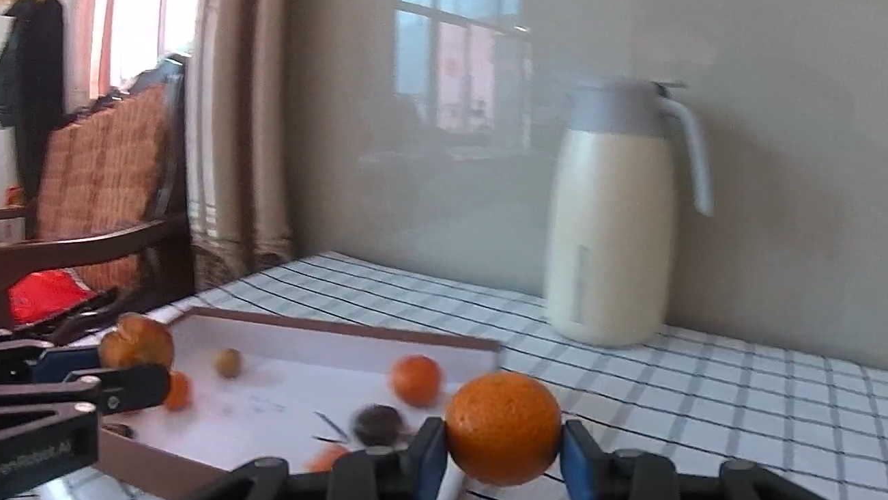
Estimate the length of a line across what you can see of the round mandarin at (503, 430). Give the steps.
True size ≈ 3.3 cm
Opposite edges: (503, 372), (503, 485)
Size in pixels = 485 - 372 = 113 px
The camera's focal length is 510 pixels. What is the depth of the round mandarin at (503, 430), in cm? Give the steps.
Depth = focal length × true size / size in pixels = 510 × 3.3 / 113 = 14.9 cm
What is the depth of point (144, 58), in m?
1.293
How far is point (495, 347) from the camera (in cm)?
42.1
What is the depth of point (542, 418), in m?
0.140
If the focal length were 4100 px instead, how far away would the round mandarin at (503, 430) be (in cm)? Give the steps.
Depth = focal length × true size / size in pixels = 4100 × 3.3 / 113 = 119.7 cm
